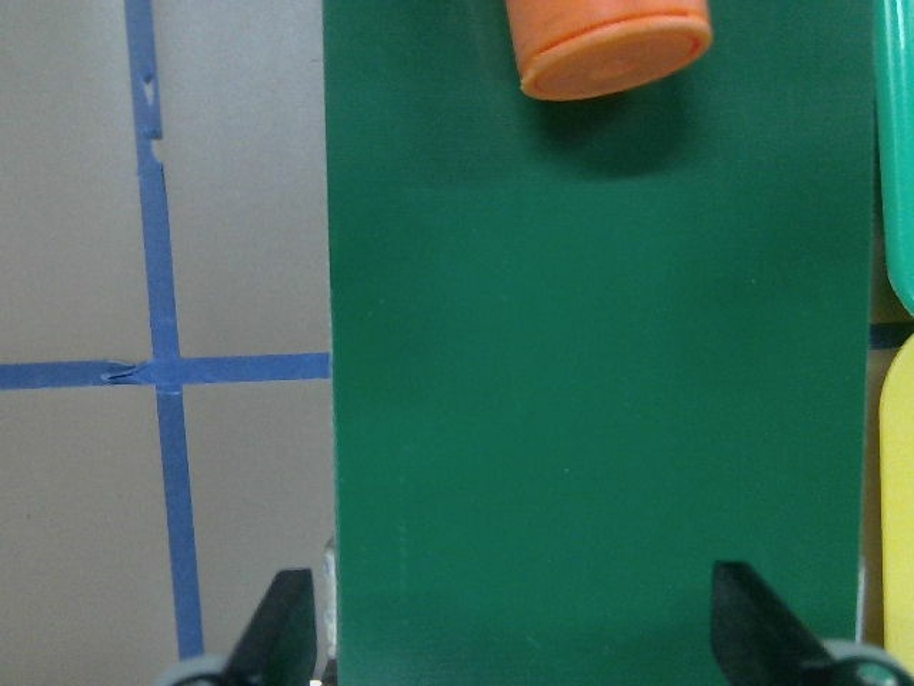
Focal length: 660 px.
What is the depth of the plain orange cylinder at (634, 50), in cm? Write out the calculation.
Real size: about 4.4 cm
Endpoints: (514, 50), (706, 50)
Size in the image = 706 - 514 = 192 px
Depth = focal length * real size / size in the image = 660 * 4.4 / 192 = 15.1 cm
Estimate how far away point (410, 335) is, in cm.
18.3
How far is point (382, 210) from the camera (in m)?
0.18
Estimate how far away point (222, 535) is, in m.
0.26
